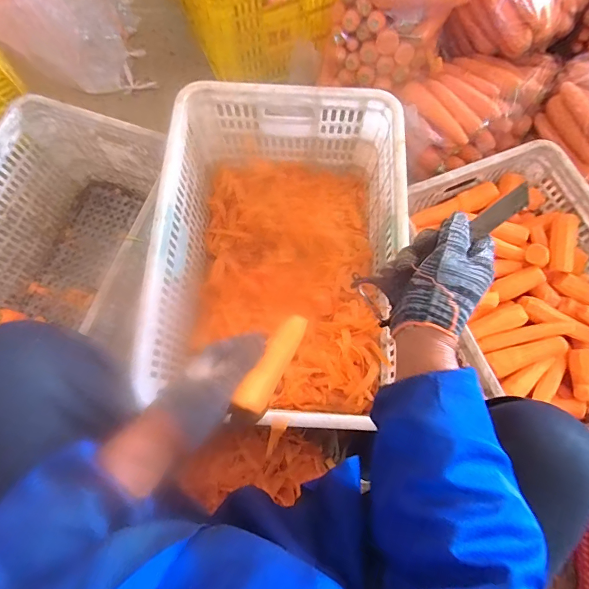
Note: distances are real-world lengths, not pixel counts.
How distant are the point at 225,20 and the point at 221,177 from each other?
1.223ft

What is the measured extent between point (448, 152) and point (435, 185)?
0.234 metres

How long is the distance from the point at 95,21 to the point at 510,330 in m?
1.443

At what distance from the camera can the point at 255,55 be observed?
1.059m

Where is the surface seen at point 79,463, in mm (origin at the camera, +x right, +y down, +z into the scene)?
(-184, 145, 328)

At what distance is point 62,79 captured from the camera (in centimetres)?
111.5

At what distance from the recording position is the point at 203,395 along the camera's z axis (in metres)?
0.352

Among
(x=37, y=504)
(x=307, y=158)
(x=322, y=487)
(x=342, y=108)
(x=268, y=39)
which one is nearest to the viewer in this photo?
(x=37, y=504)

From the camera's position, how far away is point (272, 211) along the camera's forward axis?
94.2 centimetres

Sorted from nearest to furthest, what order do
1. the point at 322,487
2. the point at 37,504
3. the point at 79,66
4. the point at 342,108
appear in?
the point at 37,504 < the point at 322,487 < the point at 342,108 < the point at 79,66

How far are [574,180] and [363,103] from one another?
44.4 cm

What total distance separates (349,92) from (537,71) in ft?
1.522

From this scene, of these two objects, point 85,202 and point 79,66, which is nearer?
point 85,202

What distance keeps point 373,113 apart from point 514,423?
62.7 cm

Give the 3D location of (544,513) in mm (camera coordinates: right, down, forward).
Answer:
(241, 211, 368)

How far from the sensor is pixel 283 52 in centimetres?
107.8

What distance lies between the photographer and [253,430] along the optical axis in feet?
2.742

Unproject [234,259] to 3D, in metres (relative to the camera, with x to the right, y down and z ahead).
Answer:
(-0.145, -0.084, 0.929)

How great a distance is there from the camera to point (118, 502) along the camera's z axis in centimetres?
32.2

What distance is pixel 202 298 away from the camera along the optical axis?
35.43 inches

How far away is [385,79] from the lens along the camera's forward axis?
0.970m

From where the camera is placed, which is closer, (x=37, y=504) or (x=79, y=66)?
(x=37, y=504)
